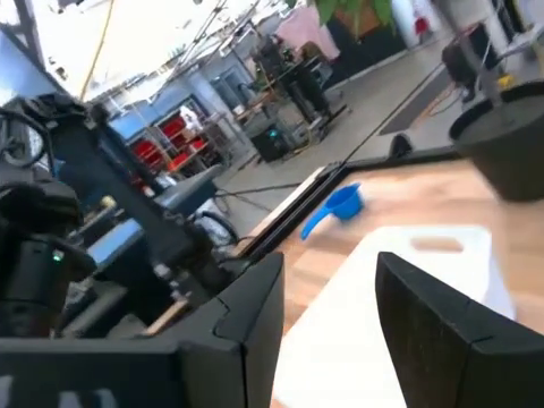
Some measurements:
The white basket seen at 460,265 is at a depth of 32.0 centimeters.
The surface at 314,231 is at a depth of 68.9 centimeters.
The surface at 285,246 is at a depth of 72.4 centimeters.
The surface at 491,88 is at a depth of 39.6 centimeters.
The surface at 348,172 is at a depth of 83.2 centimeters.
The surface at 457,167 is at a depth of 55.1 centimeters.
